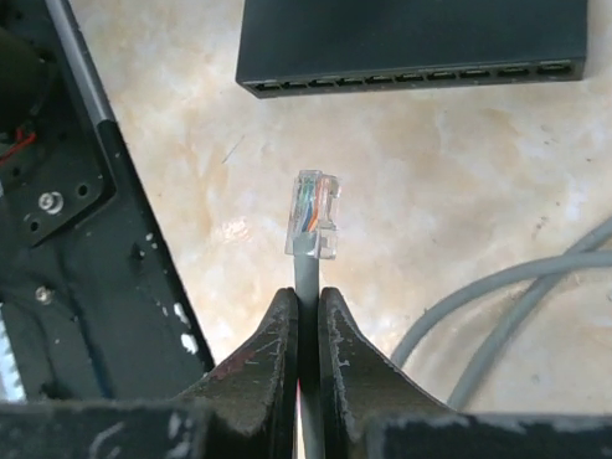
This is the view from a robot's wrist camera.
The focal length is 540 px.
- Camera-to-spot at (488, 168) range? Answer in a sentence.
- The camera is 23.7 centimeters from the spot at (488, 168).
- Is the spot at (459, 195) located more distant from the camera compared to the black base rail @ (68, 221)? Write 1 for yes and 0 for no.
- 0
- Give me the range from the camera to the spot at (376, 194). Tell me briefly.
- Looks like 25.6 centimeters.
